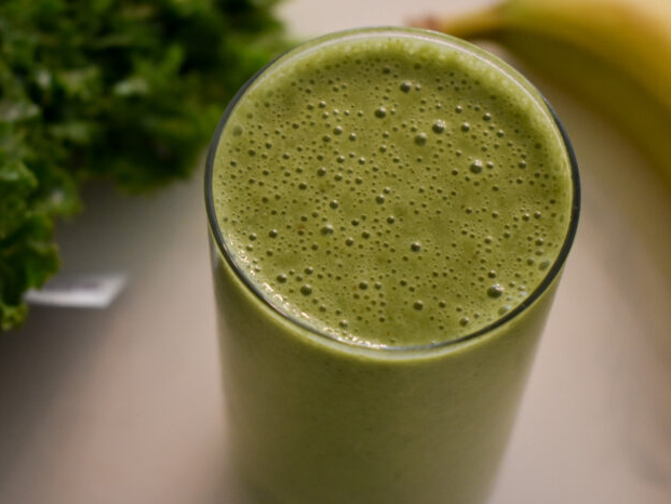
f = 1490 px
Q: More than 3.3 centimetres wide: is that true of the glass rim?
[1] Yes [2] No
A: 1
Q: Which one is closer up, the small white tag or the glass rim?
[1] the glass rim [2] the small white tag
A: 1
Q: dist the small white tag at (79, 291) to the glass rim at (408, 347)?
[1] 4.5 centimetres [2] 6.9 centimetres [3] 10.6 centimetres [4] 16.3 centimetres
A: 4
